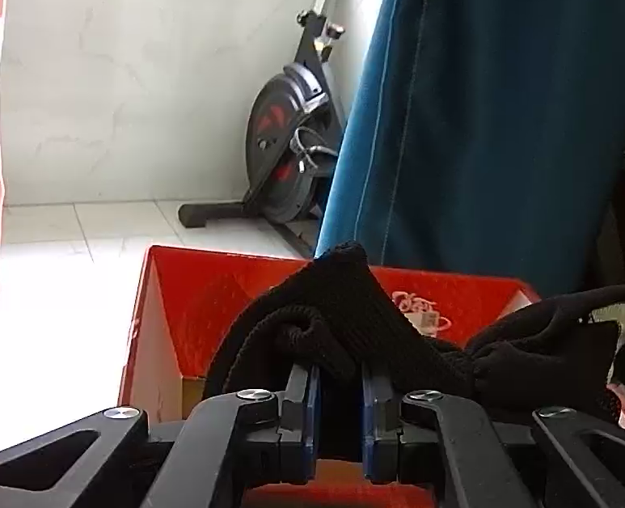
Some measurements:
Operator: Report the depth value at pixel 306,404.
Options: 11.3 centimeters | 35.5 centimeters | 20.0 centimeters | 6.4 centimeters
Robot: 11.3 centimeters
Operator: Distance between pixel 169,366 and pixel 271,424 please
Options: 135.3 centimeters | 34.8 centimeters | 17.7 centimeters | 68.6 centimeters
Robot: 34.8 centimeters
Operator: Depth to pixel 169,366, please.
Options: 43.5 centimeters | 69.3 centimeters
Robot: 43.5 centimeters
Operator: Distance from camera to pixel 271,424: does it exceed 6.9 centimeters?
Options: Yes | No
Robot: Yes
